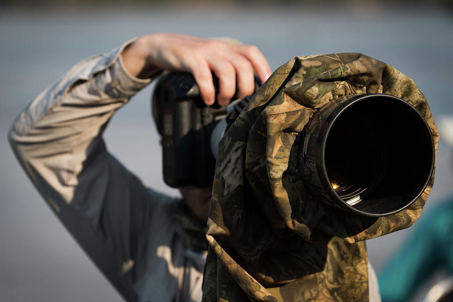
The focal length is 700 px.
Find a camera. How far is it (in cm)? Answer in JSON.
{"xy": [328, 151], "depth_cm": 91.0}
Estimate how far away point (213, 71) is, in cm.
113.5
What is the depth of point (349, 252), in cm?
99.7
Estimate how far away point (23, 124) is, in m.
1.196
